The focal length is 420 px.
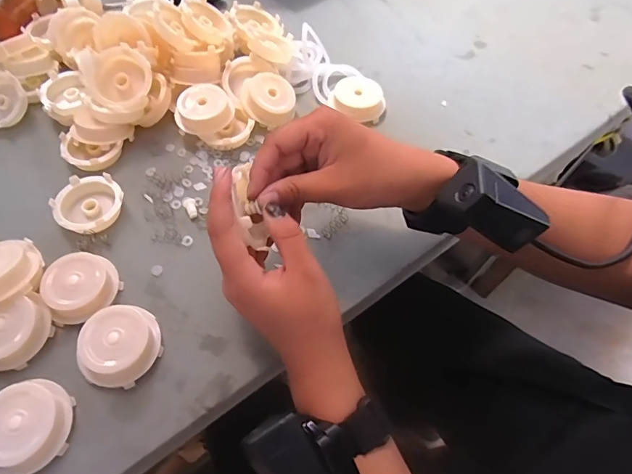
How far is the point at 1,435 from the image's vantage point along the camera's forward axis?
23.1 centimetres

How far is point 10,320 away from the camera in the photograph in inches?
10.56

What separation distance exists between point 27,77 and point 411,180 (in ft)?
1.339

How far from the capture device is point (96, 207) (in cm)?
34.6

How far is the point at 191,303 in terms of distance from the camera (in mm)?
313

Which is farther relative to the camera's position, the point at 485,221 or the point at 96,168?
the point at 96,168

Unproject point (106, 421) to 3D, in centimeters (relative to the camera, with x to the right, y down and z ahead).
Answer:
(-14.1, 12.3, 26.2)

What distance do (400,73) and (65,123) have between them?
1.212 ft

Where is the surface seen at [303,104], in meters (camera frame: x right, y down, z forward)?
(-0.016, -0.144, 0.455)

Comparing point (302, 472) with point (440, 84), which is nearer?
point (302, 472)

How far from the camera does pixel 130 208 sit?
1.156ft

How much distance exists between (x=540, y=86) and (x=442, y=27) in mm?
142

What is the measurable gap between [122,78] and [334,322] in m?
0.301

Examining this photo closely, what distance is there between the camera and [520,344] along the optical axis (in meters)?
0.495

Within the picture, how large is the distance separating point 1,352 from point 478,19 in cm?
61.8

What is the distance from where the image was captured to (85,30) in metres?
0.409

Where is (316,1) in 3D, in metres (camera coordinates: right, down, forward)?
(-0.003, -0.321, 0.573)

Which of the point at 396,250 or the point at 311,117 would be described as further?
the point at 396,250

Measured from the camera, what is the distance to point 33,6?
0.452 meters

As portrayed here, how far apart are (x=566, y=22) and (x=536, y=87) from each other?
0.471 feet

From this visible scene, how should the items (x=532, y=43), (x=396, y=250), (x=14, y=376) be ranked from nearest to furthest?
(x=14, y=376) → (x=396, y=250) → (x=532, y=43)

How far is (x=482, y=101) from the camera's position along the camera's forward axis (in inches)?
18.41

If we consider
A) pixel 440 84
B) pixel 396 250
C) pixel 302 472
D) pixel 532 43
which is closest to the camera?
pixel 302 472
